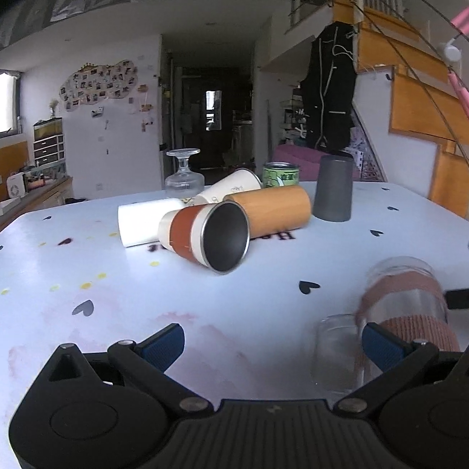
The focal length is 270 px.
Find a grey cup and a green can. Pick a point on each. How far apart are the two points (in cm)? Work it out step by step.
Grey cup: pixel (332, 201), depth ≈ 46.0 cm
Green can: pixel (278, 173), depth ≈ 48.1 cm
Gap in the image plane ≈ 11.1 cm
Depth gap = 48.1 − 46.0 = 2.1 cm
Straight-line distance = √(gap in the image plane² + depth gap²) = √(11.1² + 2.1²) = 11.3 cm
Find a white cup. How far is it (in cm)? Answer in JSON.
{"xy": [242, 179], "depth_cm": 44.5}
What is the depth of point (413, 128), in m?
0.775
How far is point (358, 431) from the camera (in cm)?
4.8
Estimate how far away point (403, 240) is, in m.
0.418
